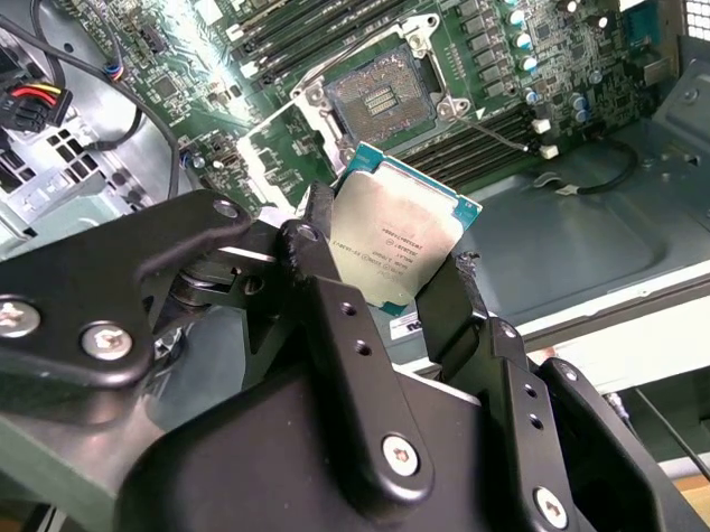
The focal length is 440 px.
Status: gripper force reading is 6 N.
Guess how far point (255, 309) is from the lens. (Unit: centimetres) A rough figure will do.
11 cm
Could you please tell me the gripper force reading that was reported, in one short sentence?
The reported gripper force reading is 6 N.
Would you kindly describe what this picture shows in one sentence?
A black robotic gripper is holding a computer processor near an open socket on a green motherboard inside a metal case.
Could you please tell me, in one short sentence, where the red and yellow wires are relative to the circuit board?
The red and yellow wires are to the left of the green circuit board.
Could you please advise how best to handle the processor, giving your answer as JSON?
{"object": "processor", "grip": "hold gently by the edges", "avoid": "touching the contacts on the underside", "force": "light"}
